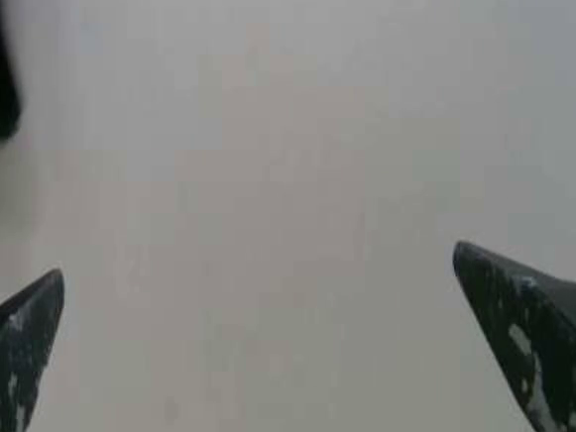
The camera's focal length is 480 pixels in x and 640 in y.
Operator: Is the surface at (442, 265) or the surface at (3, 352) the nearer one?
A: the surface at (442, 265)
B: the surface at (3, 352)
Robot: B: the surface at (3, 352)
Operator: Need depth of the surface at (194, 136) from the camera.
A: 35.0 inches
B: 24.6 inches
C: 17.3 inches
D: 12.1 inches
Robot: C: 17.3 inches
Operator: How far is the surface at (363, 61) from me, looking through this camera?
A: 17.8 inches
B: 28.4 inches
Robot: A: 17.8 inches
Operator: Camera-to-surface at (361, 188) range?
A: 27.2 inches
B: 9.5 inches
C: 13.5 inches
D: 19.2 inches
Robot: D: 19.2 inches
